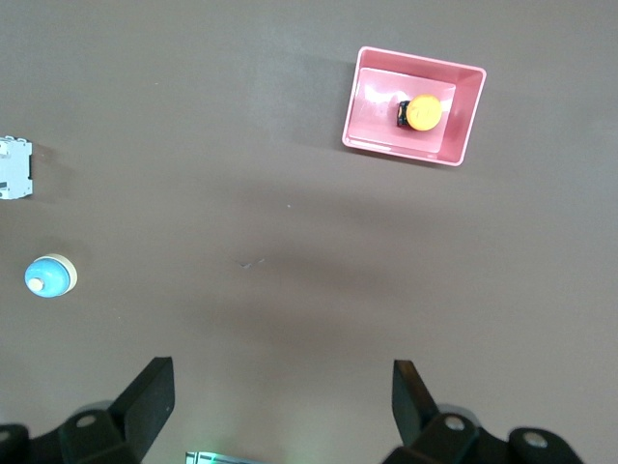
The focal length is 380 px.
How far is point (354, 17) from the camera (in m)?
0.464
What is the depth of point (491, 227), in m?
0.529
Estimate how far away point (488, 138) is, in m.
0.497
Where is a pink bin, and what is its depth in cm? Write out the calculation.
Location: (389, 77)
Endpoints: (350, 95), (473, 118)
Span in pixels = sqrt((473 - 350)^2 + (118 - 95)^2) = 125 px
Actual span ≈ 15.5 cm
Distance = focal length * actual span / span in pixels = 380 * 15.5 / 125 = 47.1 cm
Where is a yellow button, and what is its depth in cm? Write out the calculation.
Location: (423, 111)
Endpoints: (423, 94), (423, 130)
Span in pixels = 130 - 94 = 36 px
Actual span ≈ 3.9 cm
Distance = focal length * actual span / span in pixels = 380 * 3.9 / 36 = 41.2 cm
